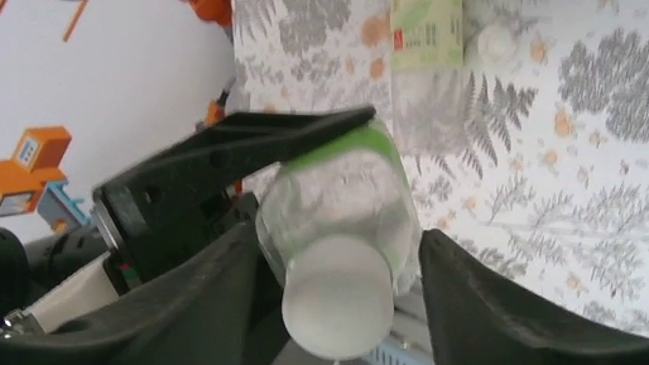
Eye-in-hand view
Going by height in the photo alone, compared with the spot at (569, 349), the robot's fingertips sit higher.
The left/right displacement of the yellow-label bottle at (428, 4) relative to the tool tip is 7 cm right.
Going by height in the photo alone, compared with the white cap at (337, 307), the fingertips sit higher.
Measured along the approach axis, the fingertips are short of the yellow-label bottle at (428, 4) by 27 cm.
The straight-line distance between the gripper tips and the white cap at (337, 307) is 2 cm.
